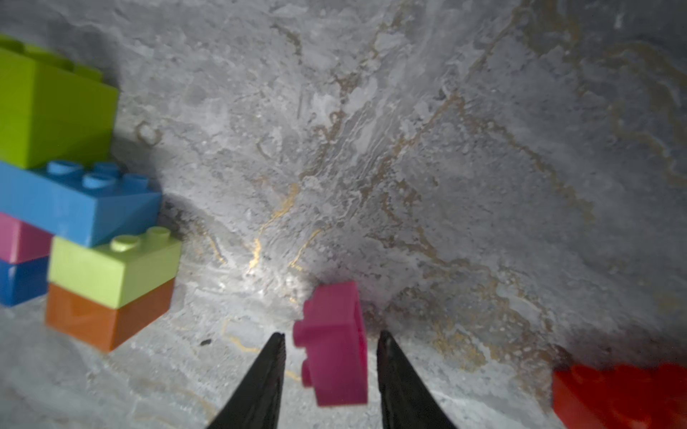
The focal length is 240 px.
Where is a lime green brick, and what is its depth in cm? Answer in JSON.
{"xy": [111, 273], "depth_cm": 9.5}
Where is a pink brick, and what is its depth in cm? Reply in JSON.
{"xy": [330, 329], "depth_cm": 8.2}
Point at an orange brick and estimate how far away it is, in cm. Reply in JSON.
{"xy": [103, 326], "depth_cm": 9.9}
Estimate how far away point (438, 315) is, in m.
0.110
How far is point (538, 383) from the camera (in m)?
0.109
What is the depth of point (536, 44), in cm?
9.3
